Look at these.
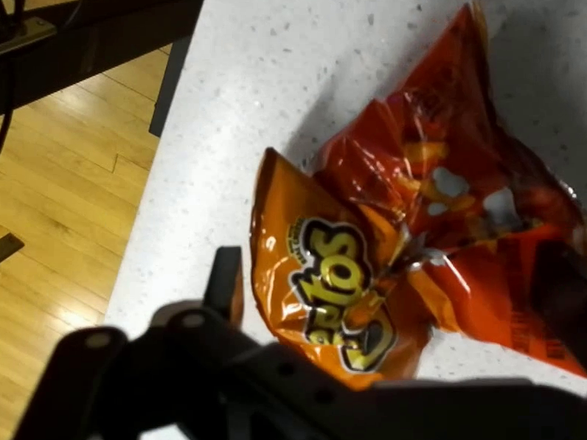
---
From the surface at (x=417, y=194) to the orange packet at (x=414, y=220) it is 7 millimetres.
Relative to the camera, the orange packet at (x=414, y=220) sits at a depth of 149 millimetres.
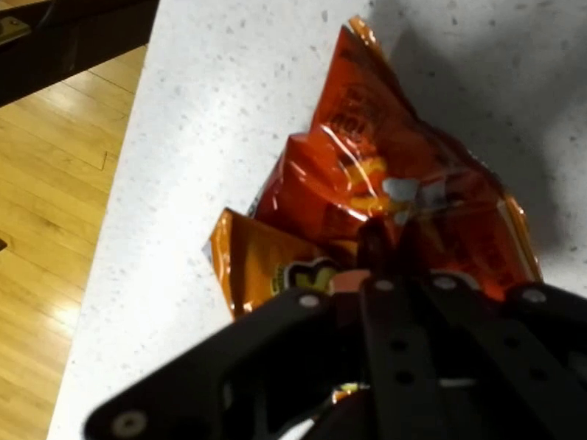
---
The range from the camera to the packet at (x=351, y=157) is 148 millimetres.
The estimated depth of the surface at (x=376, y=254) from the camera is 148 millimetres.
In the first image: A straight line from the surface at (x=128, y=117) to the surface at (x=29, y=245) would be 561 millimetres long.
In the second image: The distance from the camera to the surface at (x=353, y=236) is 153 millimetres.
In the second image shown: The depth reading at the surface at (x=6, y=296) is 1662 millimetres.
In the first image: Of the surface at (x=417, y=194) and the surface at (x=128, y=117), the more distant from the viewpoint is the surface at (x=128, y=117).
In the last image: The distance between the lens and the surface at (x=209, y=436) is 88 millimetres.
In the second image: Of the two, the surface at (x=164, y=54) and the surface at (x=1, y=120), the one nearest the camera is the surface at (x=164, y=54).
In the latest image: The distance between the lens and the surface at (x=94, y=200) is 1382 millimetres.
